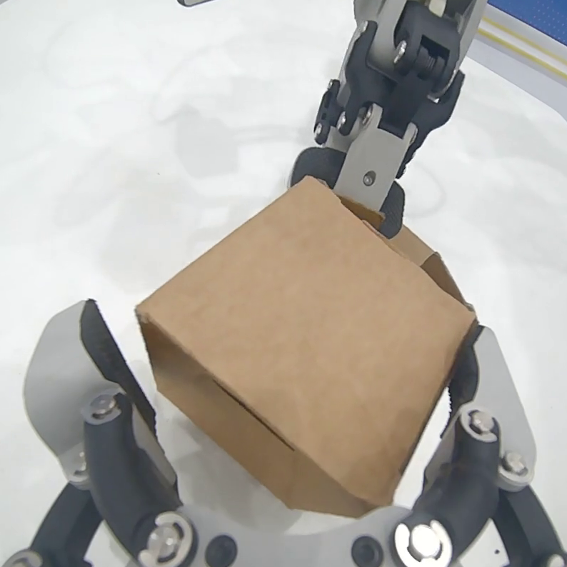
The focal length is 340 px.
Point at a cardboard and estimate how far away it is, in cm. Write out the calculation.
Location: (308, 341)
Opposite edges: (213, 247), (420, 433)
Size in pixels = sqrt((420 - 213)^2 + (433 - 247)^2) = 278 px
Real size ≈ 8.0 cm
Distance from the camera = focal length * real size / size in pixels = 340 * 8.0 / 278 = 9.8 cm
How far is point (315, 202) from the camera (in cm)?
12.0
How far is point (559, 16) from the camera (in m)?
2.10
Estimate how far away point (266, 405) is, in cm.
8.5
